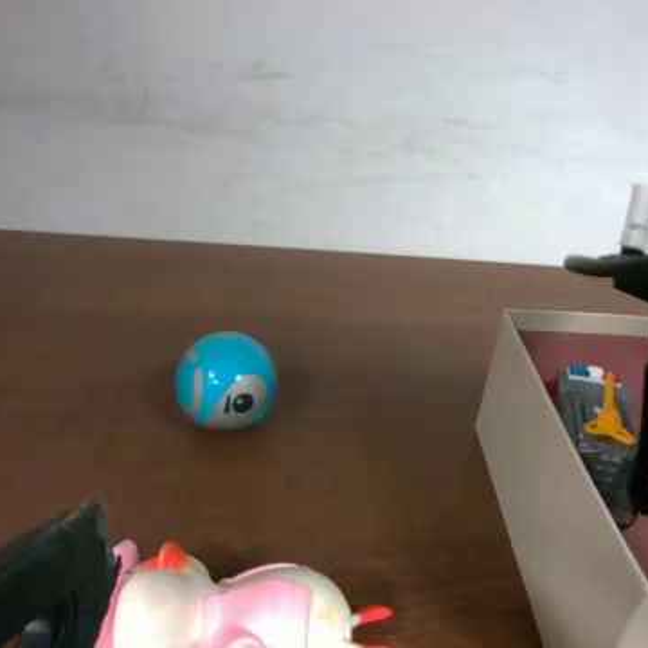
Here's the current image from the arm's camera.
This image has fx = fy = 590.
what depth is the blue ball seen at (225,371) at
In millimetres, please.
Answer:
332
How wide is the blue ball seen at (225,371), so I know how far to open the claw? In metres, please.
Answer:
0.058
